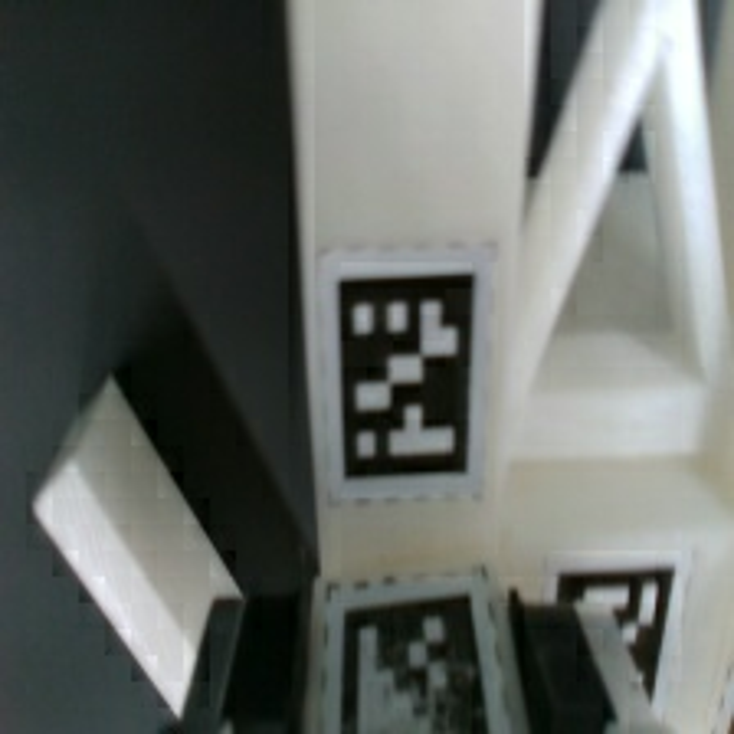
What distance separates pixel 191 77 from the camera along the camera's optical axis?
0.168 meters

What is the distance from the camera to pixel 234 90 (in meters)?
0.169

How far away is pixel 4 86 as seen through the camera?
0.169 metres

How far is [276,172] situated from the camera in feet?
0.579

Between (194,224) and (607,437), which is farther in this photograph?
(194,224)

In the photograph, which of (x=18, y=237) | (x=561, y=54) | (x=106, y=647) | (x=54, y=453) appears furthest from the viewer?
(x=106, y=647)

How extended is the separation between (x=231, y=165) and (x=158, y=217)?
29 millimetres

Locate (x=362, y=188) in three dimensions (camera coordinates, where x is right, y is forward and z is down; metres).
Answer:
(-0.001, 0.075, -0.014)

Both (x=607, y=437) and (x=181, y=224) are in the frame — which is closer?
(x=607, y=437)

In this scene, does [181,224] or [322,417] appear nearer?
[322,417]

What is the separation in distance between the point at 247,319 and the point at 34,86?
0.262ft

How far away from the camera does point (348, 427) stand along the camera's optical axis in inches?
3.35

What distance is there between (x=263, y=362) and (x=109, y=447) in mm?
58

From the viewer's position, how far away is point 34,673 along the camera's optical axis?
245 millimetres

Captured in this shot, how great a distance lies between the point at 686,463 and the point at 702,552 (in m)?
0.010

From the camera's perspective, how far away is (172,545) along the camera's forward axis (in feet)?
0.665

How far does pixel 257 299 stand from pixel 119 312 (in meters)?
0.051

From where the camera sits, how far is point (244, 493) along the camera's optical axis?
215 mm

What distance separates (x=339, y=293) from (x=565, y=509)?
50 millimetres

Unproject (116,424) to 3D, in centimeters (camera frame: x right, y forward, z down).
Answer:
(-9.7, 19.7, 1.4)

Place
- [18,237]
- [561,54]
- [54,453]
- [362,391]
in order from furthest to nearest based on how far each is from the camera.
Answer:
[54,453] > [18,237] > [561,54] > [362,391]

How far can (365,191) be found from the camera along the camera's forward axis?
75mm

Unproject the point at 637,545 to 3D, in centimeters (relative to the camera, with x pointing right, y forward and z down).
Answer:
(4.8, 9.5, 1.9)
